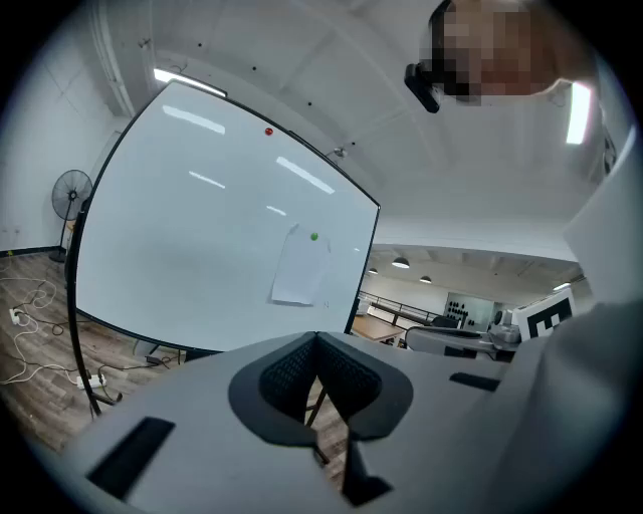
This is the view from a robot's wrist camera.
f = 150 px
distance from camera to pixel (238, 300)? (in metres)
about 0.45 m
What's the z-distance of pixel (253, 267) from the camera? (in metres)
about 0.48 m
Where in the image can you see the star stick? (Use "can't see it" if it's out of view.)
can't see it
